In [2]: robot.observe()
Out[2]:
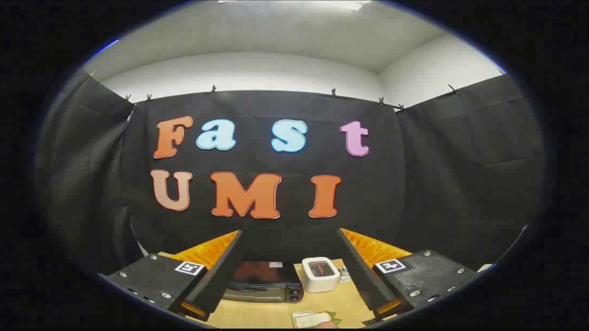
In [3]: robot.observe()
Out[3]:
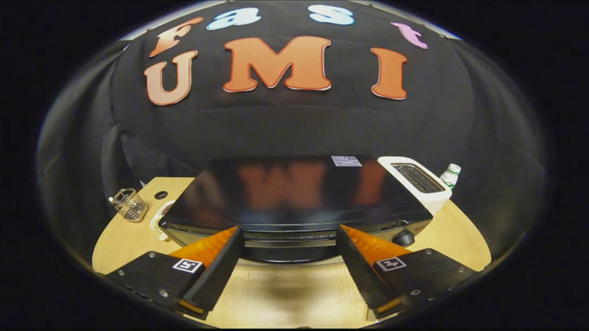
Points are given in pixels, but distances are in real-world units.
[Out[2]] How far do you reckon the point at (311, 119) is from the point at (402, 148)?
26.0 in
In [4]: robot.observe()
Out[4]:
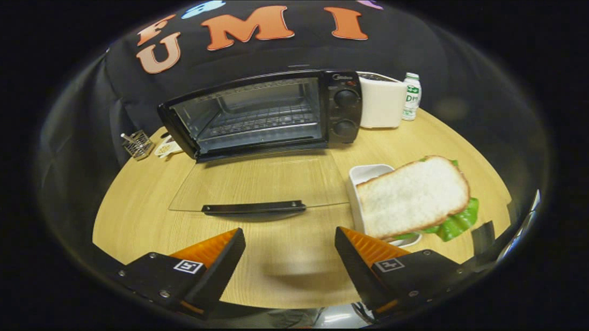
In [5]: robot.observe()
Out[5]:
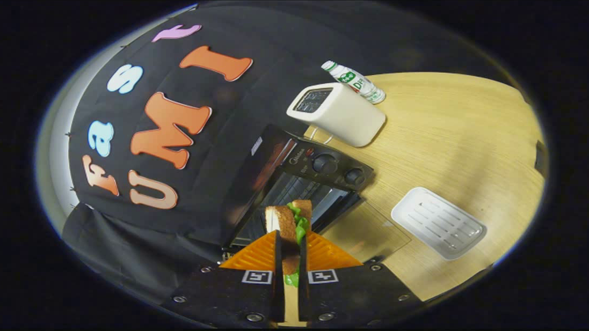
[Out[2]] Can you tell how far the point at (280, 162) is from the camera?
34.6 in
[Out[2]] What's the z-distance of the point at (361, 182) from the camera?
36.4 in
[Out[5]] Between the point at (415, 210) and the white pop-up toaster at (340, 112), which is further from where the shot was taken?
the white pop-up toaster at (340, 112)
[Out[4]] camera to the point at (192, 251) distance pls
3.6 in
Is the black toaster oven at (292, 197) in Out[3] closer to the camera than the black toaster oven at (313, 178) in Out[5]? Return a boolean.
true
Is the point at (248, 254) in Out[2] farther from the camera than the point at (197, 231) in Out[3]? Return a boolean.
true
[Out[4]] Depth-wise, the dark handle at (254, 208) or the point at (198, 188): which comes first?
the dark handle at (254, 208)
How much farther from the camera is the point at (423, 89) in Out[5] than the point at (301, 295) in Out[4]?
4.1 in
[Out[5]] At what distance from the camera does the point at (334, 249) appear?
3.9 in
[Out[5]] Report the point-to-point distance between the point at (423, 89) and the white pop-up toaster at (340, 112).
8.5 in
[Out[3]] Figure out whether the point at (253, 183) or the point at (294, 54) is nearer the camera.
the point at (253, 183)
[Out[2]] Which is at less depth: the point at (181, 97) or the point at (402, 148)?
the point at (181, 97)
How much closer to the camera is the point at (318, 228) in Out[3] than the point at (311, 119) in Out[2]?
30.8 in
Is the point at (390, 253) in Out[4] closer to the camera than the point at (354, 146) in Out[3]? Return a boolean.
true
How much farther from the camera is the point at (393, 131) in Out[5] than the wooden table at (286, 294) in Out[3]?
3.5 in
